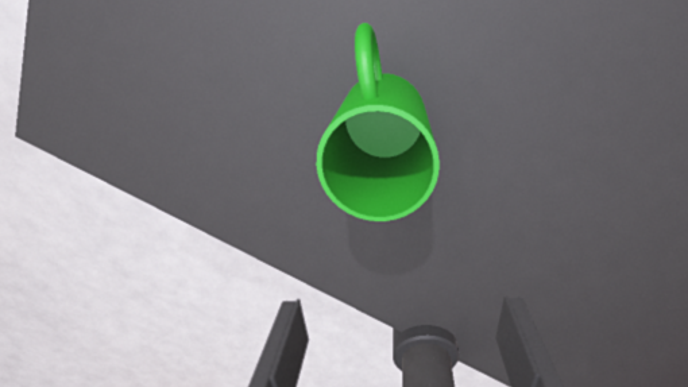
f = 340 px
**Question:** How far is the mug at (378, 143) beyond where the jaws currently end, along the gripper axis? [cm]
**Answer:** Approx. 21.9 cm

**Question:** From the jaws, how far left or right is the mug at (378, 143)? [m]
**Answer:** Left 0.017 m

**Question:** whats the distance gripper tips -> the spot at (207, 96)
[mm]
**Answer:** Approx. 278 mm

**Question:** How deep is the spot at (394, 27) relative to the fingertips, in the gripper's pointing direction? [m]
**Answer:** Approx. 0.222 m

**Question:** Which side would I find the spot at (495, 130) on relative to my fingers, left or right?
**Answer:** Right

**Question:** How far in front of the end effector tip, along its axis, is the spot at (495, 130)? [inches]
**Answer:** Approx. 8.7 in

